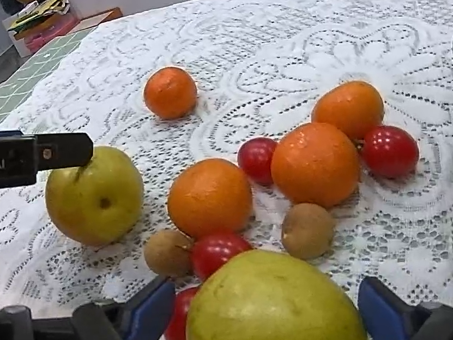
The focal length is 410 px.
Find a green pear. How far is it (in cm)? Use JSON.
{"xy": [268, 320], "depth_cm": 11.1}
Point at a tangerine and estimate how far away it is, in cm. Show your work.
Position in the image: (316, 165)
Endpoints: (287, 134), (345, 198)
Apparent size = sqrt((345 - 287)**2 + (198 - 134)**2) = 86 px
Physical size ~ 4.5 cm
Depth = focal length * physical size / apparent size = 410 * 4.5 / 86 = 21.5 cm
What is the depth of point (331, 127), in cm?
21.2
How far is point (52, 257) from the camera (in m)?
0.256
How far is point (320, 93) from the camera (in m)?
0.300
